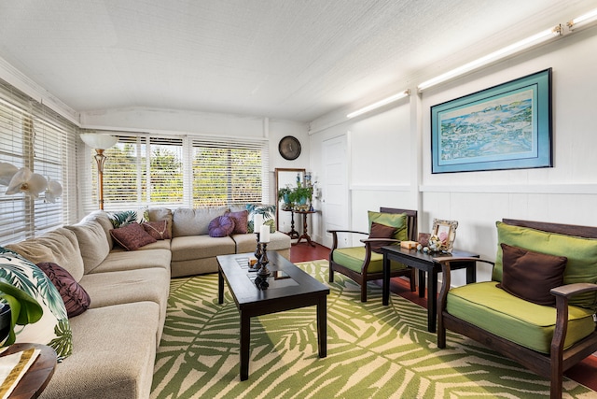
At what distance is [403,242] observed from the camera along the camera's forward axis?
3.00 m

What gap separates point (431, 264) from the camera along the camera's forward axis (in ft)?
8.12

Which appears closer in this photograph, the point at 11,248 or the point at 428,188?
the point at 11,248

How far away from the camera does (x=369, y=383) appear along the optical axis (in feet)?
5.90

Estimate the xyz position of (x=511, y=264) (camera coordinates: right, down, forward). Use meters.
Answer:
(1.53, 0.47, 2.09)

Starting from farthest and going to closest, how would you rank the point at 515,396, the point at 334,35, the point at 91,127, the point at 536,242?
the point at 91,127, the point at 334,35, the point at 536,242, the point at 515,396

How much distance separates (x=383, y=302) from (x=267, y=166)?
3669 millimetres

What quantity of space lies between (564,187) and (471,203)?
2.60ft

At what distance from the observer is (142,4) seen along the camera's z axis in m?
2.08

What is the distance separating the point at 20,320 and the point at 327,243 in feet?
16.5

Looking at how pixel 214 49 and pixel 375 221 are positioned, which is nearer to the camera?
pixel 214 49

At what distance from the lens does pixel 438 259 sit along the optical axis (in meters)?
2.31

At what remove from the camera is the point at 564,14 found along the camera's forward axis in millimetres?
2182

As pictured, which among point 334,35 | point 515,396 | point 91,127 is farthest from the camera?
point 91,127

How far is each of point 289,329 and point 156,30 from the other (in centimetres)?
277

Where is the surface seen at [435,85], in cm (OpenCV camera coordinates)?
(155, -129, 329)

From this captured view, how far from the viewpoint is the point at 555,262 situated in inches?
74.1

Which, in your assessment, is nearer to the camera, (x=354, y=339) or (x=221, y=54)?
(x=354, y=339)

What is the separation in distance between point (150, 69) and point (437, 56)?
3.12 metres

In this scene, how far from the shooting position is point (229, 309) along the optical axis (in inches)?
112

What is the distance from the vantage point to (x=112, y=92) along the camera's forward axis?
3986 millimetres

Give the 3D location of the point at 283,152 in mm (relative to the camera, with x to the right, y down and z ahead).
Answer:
(-317, -960, 5988)

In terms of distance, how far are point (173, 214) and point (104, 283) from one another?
2333mm
